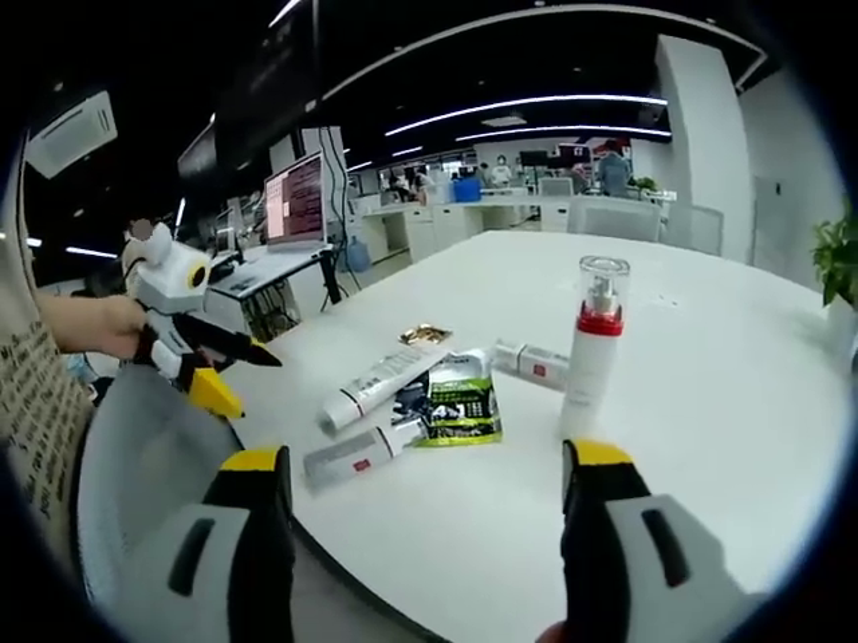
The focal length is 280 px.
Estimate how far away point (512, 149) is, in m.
4.71
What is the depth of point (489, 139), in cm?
477.1
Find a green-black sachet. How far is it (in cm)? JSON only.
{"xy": [460, 403], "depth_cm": 30.0}
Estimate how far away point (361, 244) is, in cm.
350.3
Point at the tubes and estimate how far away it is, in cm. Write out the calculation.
Position in the image: (381, 386)
Edges: (371, 370), (391, 397)
Apparent size = √((391 − 371)² + (397 − 370)²) = 34 px
Actual size ≈ 4.0 cm
Depth = focal length × actual size ÷ apparent size = 280 × 4.0 ÷ 34 = 32.9 cm
